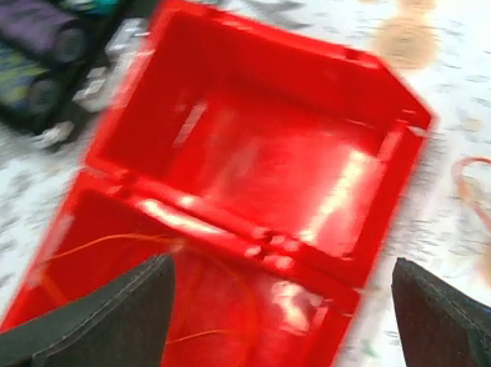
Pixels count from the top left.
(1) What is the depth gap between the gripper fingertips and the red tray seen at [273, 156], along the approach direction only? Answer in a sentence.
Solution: Measured along the approach axis, the fingertips are short of the red tray seen at [273, 156] by 172 mm.
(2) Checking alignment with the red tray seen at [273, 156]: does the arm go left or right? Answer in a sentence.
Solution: To reach the red tray seen at [273, 156], the hand has to go left.
